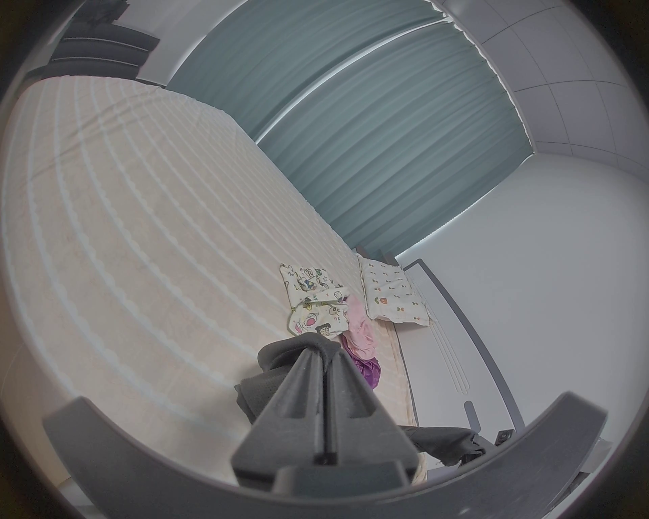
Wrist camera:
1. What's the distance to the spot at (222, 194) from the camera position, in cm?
50.4
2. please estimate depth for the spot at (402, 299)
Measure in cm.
102.6
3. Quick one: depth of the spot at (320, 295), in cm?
49.9
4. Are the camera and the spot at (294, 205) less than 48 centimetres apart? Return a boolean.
False
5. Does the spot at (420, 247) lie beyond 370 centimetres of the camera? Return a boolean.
False
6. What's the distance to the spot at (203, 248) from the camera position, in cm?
34.6
